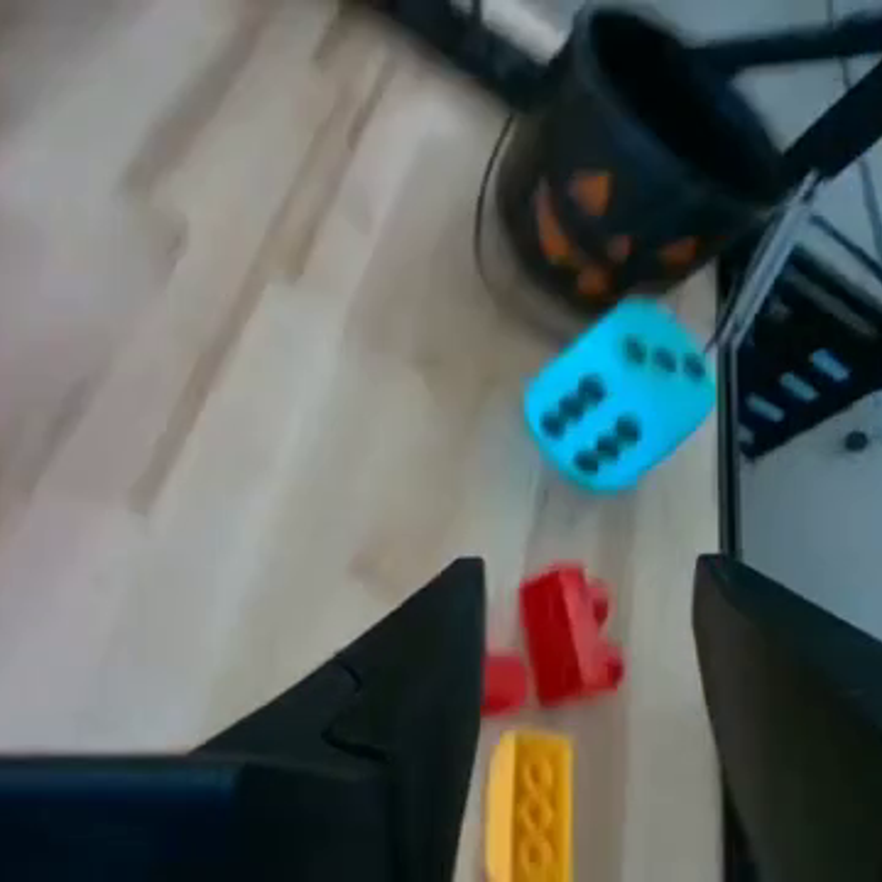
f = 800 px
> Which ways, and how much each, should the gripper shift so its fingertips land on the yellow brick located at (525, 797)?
1.1 centimetres left; 20.1 centimetres down; 17.1 centimetres forward.
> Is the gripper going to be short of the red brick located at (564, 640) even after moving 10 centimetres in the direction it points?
Yes.
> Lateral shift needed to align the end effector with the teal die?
3.9 centimetres right.
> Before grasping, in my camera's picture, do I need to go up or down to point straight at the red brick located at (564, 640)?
Down.
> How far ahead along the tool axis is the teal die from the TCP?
Approx. 30.8 centimetres.
